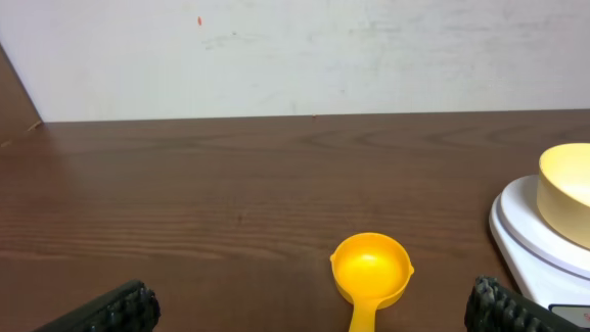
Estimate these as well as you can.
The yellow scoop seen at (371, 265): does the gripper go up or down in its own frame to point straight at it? down
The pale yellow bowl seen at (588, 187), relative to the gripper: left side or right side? right
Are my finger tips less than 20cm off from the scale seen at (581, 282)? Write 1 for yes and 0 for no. 0
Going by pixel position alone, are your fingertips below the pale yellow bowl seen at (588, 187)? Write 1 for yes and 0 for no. 1
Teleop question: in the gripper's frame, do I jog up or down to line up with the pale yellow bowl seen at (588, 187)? down
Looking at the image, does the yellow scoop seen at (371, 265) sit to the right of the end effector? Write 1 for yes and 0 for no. 1
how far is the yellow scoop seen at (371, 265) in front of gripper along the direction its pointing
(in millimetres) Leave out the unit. 160
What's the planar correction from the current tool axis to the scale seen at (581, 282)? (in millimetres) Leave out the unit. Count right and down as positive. (205, 107)
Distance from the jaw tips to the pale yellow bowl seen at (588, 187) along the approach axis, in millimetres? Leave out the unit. 211
